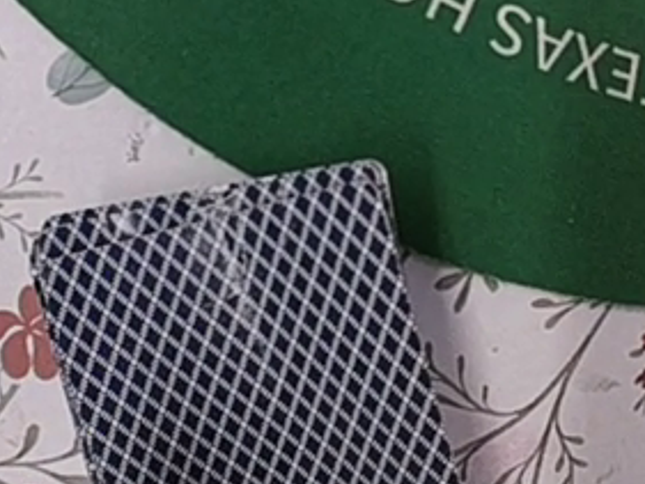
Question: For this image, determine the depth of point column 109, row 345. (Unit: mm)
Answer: 124 mm

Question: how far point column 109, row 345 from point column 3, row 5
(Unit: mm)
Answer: 71 mm

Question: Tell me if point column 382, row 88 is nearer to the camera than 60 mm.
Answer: no

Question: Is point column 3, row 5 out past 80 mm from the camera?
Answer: yes

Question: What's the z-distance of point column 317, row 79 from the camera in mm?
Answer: 146 mm

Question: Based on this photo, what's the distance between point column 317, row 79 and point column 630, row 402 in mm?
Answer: 95 mm

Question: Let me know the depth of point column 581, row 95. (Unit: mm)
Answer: 151 mm

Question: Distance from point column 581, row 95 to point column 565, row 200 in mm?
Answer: 22 mm

